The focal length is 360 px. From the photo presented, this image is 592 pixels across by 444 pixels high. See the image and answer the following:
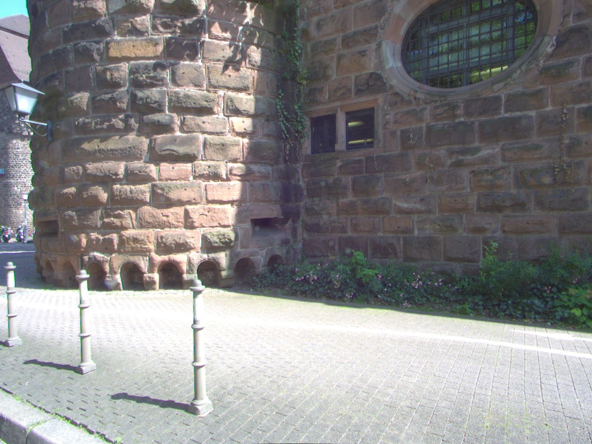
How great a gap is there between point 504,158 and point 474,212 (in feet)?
3.18

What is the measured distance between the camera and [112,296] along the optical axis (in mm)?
6453

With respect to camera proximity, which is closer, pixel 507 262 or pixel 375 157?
pixel 507 262

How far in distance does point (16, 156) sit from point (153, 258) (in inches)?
1490

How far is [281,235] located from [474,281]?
12.6 ft

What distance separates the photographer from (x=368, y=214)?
24.3 ft

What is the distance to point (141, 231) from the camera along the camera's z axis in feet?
22.1

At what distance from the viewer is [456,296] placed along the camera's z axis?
19.3 feet

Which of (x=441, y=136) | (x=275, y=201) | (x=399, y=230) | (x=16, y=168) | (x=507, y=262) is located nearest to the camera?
(x=507, y=262)

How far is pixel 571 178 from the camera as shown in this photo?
5.66 metres

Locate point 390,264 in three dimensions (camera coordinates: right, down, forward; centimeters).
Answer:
(173, 74, 663)

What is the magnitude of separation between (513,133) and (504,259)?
2031 millimetres

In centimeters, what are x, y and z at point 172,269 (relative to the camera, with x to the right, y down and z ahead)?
(-248, 92, 723)

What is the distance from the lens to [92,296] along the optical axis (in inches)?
250

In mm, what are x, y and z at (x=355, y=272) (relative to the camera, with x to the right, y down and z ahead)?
(1075, 887, 6631)

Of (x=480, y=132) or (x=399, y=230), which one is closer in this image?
(x=480, y=132)

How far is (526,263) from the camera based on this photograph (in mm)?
5889

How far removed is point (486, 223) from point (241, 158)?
4625 millimetres

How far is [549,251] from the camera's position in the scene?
569cm

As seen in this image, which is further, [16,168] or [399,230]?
[16,168]

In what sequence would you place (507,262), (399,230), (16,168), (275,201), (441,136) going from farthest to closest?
1. (16,168)
2. (275,201)
3. (399,230)
4. (441,136)
5. (507,262)

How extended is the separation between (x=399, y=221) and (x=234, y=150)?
3.48 m

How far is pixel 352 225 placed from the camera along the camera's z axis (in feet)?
24.7
